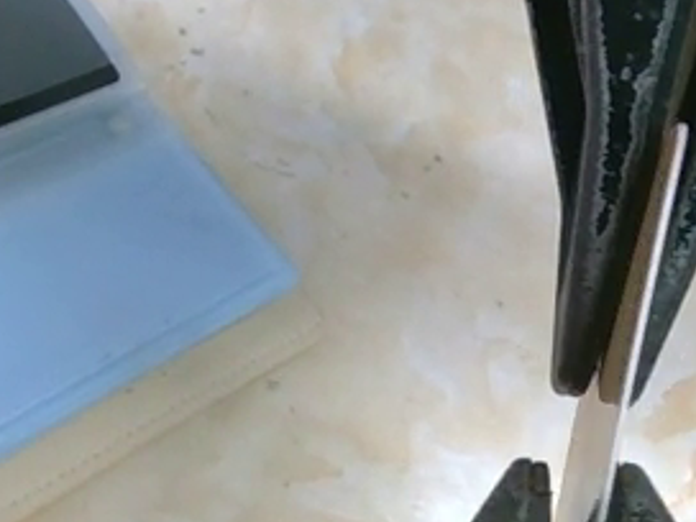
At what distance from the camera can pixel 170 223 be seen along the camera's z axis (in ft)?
0.998

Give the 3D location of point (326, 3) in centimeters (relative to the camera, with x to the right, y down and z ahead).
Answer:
(-0.5, -8.0, 36.3)

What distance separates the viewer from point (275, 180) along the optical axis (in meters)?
0.329

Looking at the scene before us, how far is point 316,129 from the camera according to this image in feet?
1.116

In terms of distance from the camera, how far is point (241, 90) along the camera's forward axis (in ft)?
1.117

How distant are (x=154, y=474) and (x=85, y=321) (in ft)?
0.135

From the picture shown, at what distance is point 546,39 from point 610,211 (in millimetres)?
45

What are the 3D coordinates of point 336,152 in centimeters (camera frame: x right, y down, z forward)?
(-0.2, -3.2, 33.8)

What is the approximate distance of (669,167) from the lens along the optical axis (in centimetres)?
13.0

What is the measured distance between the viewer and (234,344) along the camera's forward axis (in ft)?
0.981

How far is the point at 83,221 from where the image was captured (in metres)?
0.301

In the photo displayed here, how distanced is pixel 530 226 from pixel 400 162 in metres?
0.044

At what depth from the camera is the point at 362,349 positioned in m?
0.311

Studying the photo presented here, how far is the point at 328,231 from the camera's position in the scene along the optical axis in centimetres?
32.5

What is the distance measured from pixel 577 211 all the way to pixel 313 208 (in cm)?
19.2

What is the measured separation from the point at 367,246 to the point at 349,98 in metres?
0.051

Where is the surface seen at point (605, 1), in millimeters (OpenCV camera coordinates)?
(29, -30, 126)

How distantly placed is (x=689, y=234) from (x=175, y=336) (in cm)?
17.8
